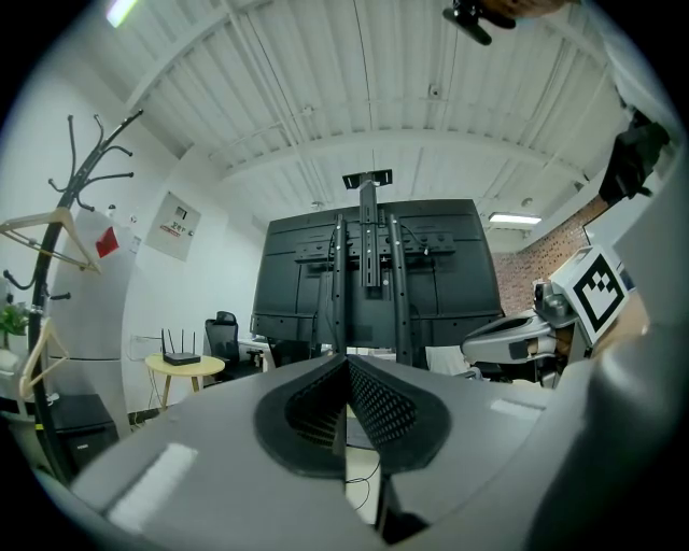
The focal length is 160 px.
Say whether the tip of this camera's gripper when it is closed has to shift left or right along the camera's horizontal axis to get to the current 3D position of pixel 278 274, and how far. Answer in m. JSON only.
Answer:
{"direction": "left", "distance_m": 0.340}

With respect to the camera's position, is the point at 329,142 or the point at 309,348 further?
the point at 329,142

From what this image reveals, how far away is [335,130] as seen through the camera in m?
1.35

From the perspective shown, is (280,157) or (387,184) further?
(280,157)

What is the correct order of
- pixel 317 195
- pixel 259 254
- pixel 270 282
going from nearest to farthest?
pixel 270 282 → pixel 317 195 → pixel 259 254

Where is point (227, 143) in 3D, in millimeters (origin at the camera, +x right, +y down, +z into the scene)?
(-1328, -1537, 1324)

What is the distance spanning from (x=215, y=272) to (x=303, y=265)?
163.7 cm

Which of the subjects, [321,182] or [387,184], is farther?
[321,182]

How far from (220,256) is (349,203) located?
203.4 centimetres

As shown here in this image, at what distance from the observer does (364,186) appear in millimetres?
713

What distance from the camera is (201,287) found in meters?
1.49

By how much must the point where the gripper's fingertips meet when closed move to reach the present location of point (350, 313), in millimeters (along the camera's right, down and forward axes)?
(21, 92, 510)

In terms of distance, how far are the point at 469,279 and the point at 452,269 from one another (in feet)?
0.27

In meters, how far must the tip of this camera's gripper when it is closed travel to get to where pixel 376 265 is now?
0.50

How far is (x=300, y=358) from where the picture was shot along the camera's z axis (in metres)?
1.15

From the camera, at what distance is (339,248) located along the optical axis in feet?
1.97

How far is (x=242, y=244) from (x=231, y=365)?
68.39 inches

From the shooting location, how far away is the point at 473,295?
54.4 centimetres

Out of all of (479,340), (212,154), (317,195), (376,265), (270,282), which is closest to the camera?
(479,340)

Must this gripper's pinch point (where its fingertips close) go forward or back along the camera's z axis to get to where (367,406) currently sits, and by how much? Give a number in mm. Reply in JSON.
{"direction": "back", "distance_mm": 27}

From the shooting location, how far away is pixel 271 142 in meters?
1.44

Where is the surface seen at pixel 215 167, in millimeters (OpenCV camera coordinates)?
(-1637, -1411, 1542)

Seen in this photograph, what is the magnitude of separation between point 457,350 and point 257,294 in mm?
1576

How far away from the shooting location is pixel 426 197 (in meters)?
2.23

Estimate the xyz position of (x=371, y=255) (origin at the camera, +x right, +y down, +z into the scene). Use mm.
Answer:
(110, -79, 607)

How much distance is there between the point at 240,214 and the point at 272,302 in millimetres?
2283

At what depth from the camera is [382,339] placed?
22.03 inches
